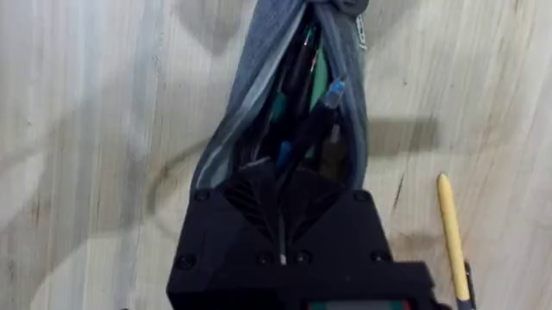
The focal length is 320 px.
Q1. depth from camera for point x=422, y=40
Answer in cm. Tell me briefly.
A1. Depth: 25.7 centimetres.

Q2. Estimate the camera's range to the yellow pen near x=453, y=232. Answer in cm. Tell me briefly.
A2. Somewhere near 26.8 centimetres.

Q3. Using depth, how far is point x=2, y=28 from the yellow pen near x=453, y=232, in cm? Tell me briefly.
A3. About 44.0 centimetres.

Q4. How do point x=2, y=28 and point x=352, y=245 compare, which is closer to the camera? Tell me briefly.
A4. Point x=352, y=245 is closest.

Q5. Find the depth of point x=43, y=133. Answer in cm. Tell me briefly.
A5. It's 29.8 centimetres away.

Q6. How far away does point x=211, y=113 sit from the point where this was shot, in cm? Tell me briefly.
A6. It's about 28.1 centimetres away.

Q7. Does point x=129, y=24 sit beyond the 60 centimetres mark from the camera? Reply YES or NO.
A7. NO

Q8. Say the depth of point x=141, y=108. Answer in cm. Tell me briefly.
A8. About 28.7 centimetres from the camera.

